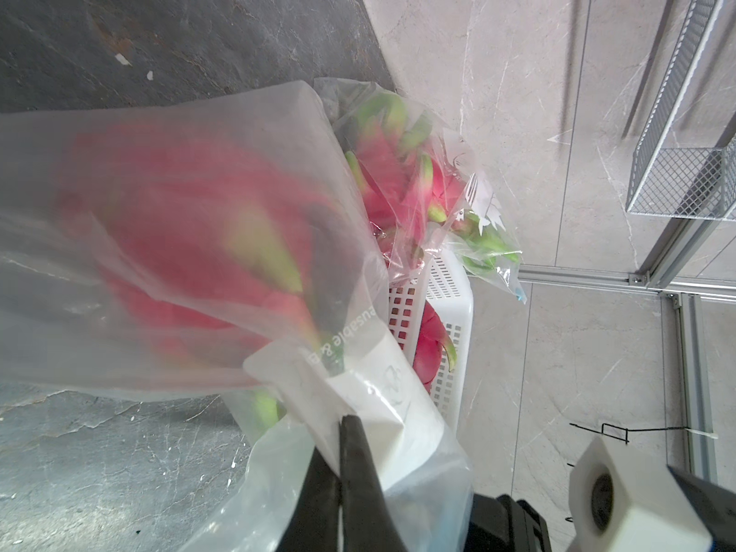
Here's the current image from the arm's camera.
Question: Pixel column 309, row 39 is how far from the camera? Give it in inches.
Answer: Roughly 11.0 in.

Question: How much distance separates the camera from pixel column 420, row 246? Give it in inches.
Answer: Roughly 10.3 in.

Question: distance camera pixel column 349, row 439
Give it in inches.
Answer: Roughly 3.3 in.

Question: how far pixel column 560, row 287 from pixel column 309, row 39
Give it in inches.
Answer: Roughly 33.4 in.

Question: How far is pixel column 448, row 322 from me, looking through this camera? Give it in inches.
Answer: Roughly 20.1 in.

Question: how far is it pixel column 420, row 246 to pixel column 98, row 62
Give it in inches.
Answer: Roughly 9.1 in.

